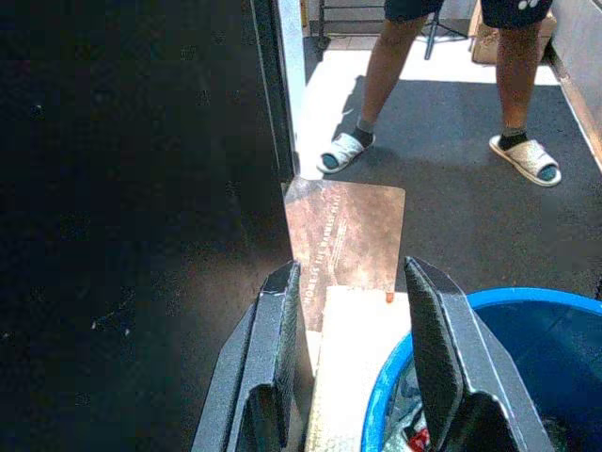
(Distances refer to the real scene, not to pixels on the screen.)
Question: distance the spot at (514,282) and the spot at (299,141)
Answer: approx. 74.3 cm

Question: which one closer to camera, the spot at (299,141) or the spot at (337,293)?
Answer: the spot at (337,293)

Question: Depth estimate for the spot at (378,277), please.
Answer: approx. 97.9 cm

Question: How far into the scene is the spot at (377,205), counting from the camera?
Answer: approx. 115.4 cm

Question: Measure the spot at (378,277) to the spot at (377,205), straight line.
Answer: approx. 26.1 cm

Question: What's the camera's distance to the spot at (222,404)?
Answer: approx. 6.7 cm

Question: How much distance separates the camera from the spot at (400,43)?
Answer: approx. 105.3 cm

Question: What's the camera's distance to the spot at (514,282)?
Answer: approx. 94.8 cm

